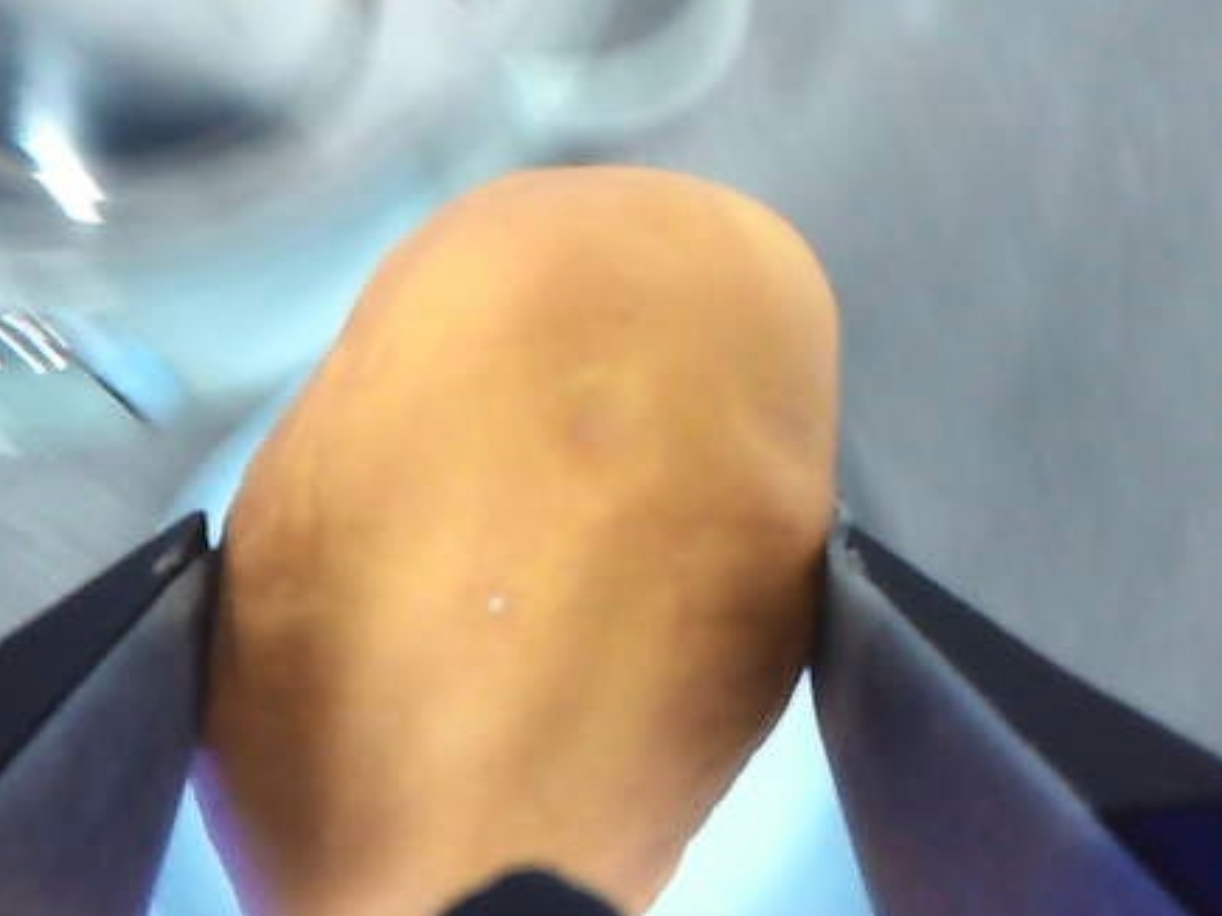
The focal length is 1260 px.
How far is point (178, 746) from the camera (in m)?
0.114
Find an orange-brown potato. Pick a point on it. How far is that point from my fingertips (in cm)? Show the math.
Where the fingertips would meet: at (510, 546), depth ≈ 13.4 cm
Orange-brown potato: at (529, 524), depth ≈ 10.5 cm
Ahead = object depth - fingertip depth = 10.5 - 13.4 = -2.9 cm
Right of the fingertips ≈ 0.2 cm
Down from the fingertips ≈ -0.7 cm
Straight-line distance = √(ahead² + right² + down²) = √((-2.9)² + 0.2² + (-0.7)²) = 3.0 cm
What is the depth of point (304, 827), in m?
0.108
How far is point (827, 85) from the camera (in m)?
0.406
